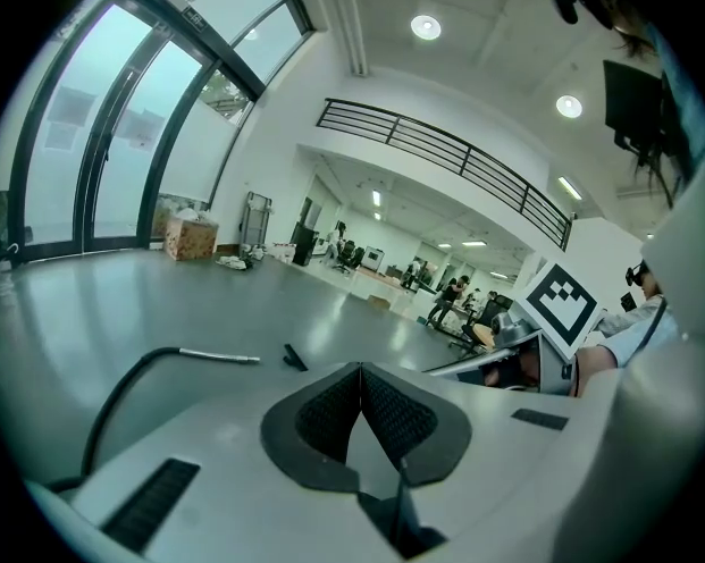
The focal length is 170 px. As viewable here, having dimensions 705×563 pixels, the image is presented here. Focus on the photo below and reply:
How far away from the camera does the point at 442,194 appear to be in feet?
8.189

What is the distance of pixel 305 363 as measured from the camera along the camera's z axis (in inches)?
45.29

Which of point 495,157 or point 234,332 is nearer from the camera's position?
point 234,332

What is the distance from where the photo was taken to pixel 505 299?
2.105m

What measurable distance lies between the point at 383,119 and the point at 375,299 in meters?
3.578

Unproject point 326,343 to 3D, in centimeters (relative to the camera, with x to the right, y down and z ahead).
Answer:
(-23.3, 55.0, 147.4)

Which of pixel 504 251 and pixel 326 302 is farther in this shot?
pixel 504 251

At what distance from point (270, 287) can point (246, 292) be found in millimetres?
377

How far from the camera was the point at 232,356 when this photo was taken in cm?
88.6

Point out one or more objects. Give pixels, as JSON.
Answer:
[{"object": "cardboard box", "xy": [191, 236]}]

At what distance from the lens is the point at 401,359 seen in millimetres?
1644

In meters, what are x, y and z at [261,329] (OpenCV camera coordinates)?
(-0.734, 0.391, 1.281)

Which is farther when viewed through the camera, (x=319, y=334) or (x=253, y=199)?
(x=253, y=199)

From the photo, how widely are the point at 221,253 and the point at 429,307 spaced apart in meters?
5.158

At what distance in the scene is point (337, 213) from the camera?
6.335m

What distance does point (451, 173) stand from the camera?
2352mm

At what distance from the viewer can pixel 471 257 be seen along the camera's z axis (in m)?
5.623

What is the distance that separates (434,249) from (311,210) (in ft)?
14.497
